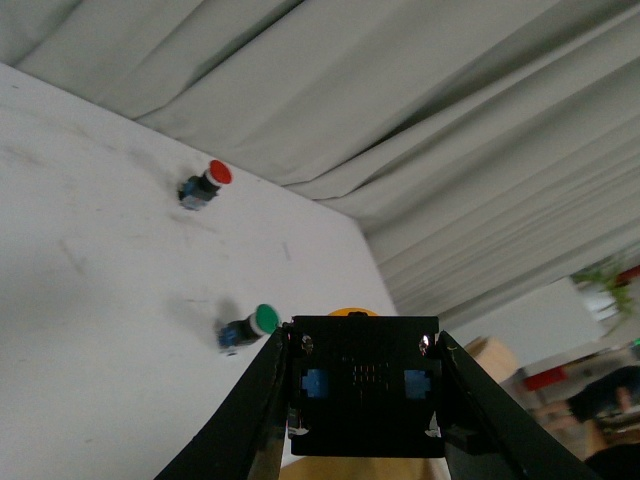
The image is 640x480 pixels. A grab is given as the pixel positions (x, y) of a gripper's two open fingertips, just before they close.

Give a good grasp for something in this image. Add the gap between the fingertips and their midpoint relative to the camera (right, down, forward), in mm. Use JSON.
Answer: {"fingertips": [[192, 166], [221, 199]], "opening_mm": 57, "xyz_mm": [-154, -84, 540]}

